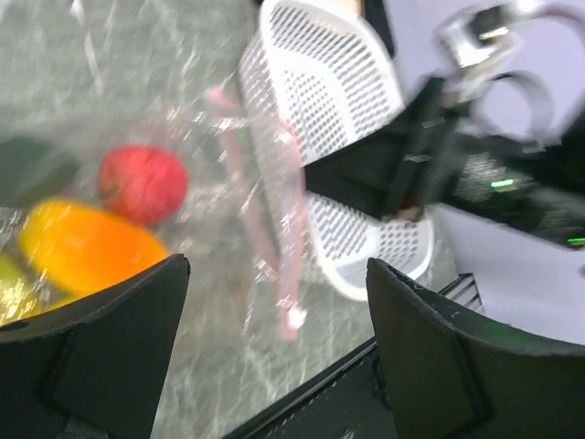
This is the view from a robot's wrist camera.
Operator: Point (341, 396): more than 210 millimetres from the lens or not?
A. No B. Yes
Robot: B. Yes
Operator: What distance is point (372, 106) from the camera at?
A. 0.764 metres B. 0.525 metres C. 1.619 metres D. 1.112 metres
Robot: B. 0.525 metres
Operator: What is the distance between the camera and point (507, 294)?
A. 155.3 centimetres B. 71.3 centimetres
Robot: B. 71.3 centimetres
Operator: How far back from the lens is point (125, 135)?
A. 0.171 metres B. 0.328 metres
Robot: B. 0.328 metres
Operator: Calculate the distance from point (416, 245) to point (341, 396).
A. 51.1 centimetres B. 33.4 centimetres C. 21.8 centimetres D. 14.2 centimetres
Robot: C. 21.8 centimetres
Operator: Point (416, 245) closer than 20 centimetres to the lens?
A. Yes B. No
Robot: B. No
